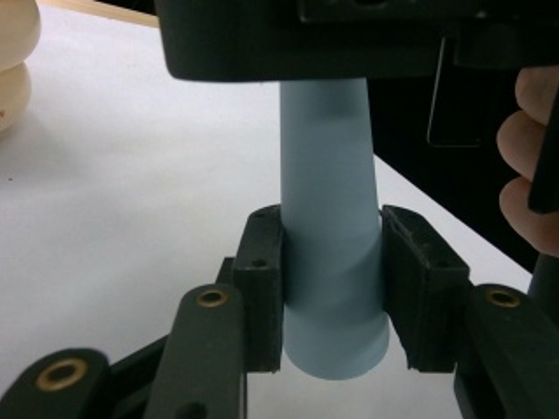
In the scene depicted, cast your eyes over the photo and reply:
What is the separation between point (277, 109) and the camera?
0.40 m

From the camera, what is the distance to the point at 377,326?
94 millimetres

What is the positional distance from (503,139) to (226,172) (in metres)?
0.19

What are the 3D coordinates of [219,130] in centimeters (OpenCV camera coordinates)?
(-4.7, -6.3, 30.8)

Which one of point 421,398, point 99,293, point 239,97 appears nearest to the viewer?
point 99,293

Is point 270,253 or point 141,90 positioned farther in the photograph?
point 141,90

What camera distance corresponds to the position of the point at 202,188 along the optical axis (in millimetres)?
239

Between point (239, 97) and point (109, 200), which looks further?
point (239, 97)

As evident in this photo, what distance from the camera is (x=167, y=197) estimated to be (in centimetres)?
21.8

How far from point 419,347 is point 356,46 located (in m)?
0.06

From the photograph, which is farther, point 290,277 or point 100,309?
point 100,309

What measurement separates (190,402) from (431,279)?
1.92 inches

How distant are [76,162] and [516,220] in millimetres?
203

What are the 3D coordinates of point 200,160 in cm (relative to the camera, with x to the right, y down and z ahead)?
(-5.4, -3.4, 26.3)

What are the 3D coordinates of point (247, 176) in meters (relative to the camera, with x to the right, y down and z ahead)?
(-0.022, -0.024, 0.276)

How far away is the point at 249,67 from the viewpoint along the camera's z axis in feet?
0.18

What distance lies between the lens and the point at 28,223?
0.16 metres

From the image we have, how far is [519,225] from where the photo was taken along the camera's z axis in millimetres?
106

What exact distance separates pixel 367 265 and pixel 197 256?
0.397ft

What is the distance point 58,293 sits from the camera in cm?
14.6

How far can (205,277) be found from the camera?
0.611 feet

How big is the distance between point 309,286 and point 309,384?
0.10 m

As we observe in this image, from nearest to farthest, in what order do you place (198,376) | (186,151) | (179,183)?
(198,376), (179,183), (186,151)
